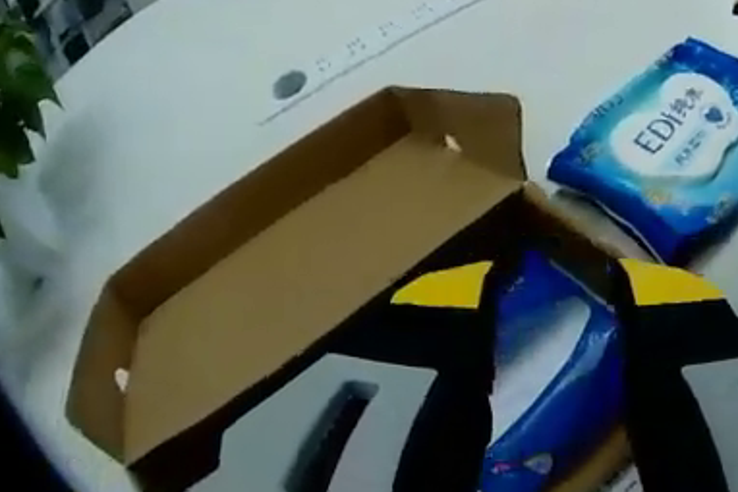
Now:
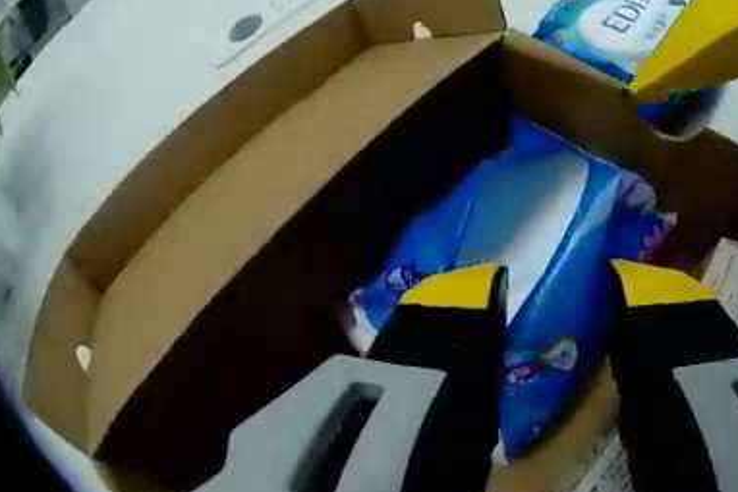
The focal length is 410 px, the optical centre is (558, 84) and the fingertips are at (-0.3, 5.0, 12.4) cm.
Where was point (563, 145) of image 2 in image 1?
[570, 284]
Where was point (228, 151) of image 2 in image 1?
[265, 223]
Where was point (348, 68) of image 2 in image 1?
[388, 152]
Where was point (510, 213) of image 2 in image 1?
[514, 337]
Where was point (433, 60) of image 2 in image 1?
[457, 194]
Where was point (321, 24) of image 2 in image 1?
[359, 109]
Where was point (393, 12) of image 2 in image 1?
[428, 114]
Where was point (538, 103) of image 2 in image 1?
[550, 245]
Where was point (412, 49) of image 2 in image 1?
[444, 159]
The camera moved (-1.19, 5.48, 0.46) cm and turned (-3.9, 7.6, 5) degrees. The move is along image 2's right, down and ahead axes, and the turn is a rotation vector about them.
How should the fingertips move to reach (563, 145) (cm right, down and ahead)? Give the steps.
In image 1: (570, 284)
Lens distortion: too large to triangulate
Depth by eye ≈ 17.1 cm
Right of the camera = (x - centre x) * depth / focal length = (563 - 558) * 17.1 / 410 = 0.2 cm
Down from the camera = (y - centre y) * depth / focal length = (145 - 84) * 17.1 / 410 = 2.5 cm
From the fingertips = (right, down, depth) - fingertips = (0.2, 2.5, 17.1) - (-0.3, 5.0, 12.4) = (0.5, -2.5, 4.7) cm
Is that point where the fingertips would close? no
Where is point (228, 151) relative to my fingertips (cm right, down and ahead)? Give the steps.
In image 1: (265, 223)
Lens distortion: too large to triangulate
Depth by eye ≈ 19.2 cm
Right of the camera ≈ -20.7 cm
Down from the camera ≈ 4.2 cm
From the fingertips = (right, down, depth) - fingertips = (-20.7, 4.2, 19.2) - (-0.3, 5.0, 12.4) = (-20.4, -0.8, 6.8) cm
Is that point where the fingertips would close? no
